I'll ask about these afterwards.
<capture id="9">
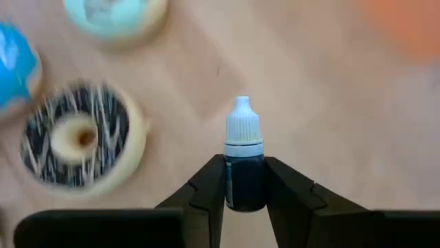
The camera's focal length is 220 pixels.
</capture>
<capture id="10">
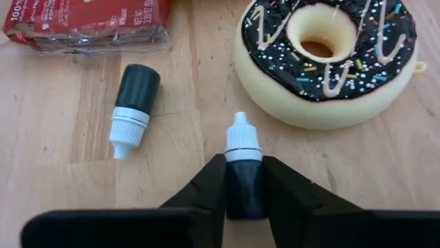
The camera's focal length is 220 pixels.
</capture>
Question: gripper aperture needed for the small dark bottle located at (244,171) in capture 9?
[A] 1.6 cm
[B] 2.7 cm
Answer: A

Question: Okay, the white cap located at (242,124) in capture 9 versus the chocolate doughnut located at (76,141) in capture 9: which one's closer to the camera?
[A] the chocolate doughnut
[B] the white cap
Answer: B

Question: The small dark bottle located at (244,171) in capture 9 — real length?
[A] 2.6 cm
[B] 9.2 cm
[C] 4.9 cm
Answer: C

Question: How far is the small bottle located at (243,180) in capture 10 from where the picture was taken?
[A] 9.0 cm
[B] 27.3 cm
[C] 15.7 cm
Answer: A

